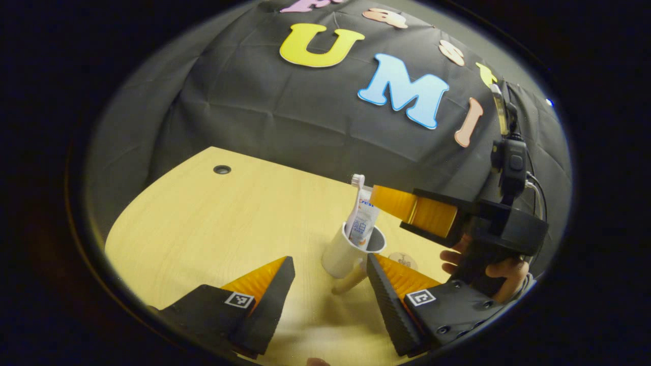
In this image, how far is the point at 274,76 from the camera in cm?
53.5

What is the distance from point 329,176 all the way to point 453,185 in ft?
2.617

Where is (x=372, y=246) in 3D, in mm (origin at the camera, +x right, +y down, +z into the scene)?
(86, 124, 268)

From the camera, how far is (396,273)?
0.097 meters

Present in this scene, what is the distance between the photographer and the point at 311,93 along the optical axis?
0.589 meters

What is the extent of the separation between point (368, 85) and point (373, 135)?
269 mm

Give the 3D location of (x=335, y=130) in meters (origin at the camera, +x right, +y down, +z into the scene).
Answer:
(0.047, -0.279, 0.681)

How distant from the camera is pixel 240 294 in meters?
0.065

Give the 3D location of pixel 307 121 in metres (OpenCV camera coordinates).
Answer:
(-0.074, -0.324, 0.659)

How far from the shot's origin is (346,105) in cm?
61.7

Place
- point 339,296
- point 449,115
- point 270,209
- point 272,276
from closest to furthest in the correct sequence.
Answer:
point 272,276 → point 339,296 → point 270,209 → point 449,115

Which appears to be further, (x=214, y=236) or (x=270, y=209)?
(x=270, y=209)

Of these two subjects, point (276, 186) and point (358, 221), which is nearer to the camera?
point (358, 221)

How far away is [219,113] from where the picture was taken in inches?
24.01

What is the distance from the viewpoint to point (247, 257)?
0.253 m

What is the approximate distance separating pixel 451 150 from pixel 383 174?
0.441 m

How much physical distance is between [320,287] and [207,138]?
92.0cm

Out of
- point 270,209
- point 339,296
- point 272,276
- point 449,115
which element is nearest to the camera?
point 272,276

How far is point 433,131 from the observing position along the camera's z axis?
2.093 ft

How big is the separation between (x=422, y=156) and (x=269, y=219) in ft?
2.532

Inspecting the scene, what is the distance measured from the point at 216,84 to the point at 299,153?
62.8 cm

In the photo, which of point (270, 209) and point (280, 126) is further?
point (280, 126)

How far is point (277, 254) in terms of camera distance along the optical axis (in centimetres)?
28.7
